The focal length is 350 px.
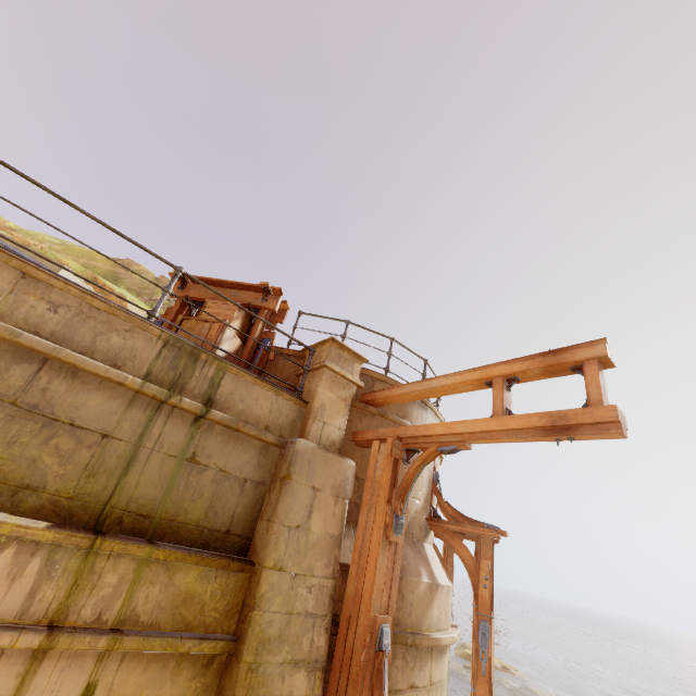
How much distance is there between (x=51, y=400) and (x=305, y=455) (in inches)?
108

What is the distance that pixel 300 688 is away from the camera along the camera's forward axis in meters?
3.61

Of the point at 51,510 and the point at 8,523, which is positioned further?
the point at 51,510

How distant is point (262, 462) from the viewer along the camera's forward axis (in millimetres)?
4559

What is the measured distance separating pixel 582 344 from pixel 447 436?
6.19 feet

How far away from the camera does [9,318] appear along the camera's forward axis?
3.25 metres

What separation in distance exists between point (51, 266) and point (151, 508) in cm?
1116

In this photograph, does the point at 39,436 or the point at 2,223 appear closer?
the point at 39,436

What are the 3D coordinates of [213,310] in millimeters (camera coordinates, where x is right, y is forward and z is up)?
(-2284, 5918, 638)

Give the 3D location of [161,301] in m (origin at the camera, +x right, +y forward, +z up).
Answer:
(-2.28, 4.26, 0.57)

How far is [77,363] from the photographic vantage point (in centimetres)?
341

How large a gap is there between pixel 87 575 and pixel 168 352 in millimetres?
2214

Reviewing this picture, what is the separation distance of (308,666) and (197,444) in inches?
105

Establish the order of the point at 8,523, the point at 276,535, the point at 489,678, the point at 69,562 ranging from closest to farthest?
the point at 8,523 < the point at 69,562 < the point at 276,535 < the point at 489,678

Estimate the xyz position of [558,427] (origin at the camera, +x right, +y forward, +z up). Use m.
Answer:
(2.17, 3.59, -0.82)

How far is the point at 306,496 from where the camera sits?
14.5 feet

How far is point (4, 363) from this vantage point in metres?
3.16

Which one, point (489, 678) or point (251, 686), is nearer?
point (251, 686)

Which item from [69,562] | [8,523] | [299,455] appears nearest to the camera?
[8,523]

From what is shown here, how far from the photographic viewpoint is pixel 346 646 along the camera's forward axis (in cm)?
406

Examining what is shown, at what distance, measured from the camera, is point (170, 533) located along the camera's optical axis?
3.69 m

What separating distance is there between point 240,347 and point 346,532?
11.0ft

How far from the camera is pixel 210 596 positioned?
3.62 m
